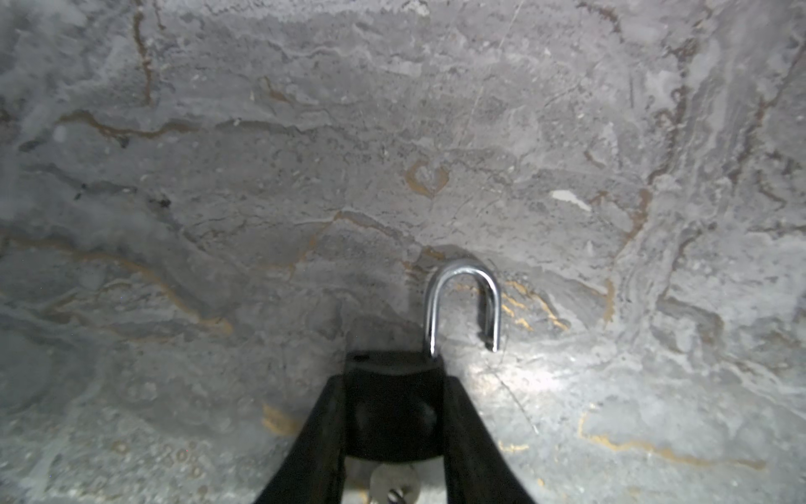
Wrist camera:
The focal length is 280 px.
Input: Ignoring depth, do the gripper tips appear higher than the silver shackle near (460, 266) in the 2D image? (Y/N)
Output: N.
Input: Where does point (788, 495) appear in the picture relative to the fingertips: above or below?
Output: Below.
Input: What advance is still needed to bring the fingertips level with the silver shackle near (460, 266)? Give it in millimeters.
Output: About 22mm.
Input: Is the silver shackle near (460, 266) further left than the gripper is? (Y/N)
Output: N.
